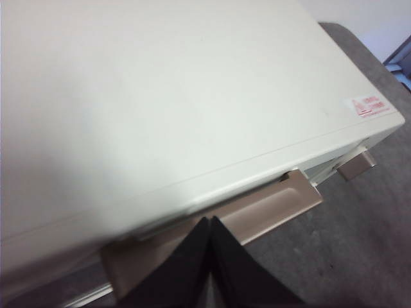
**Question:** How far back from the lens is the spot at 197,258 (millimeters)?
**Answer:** 89 mm

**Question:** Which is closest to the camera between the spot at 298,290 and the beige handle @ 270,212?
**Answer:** the beige handle @ 270,212

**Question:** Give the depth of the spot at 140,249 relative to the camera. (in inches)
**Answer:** 5.2 in

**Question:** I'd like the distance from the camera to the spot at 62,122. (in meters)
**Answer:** 0.143 m

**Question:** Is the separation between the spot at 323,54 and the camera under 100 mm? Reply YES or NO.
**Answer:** NO

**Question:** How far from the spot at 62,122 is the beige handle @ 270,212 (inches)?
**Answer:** 4.8 in

